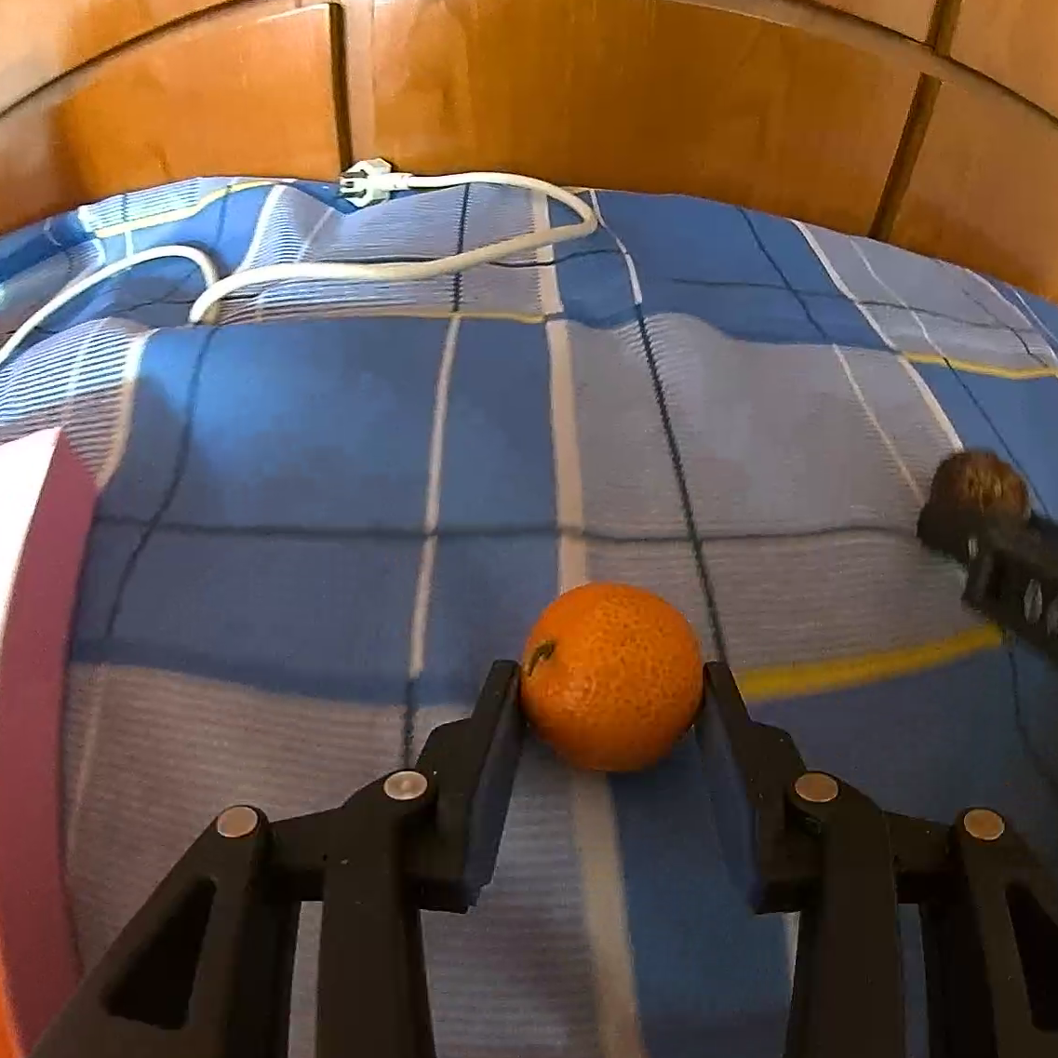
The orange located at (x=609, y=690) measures 33 millimeters across.
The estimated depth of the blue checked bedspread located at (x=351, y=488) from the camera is 157 millimeters.
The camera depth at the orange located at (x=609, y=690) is 96 millimeters.
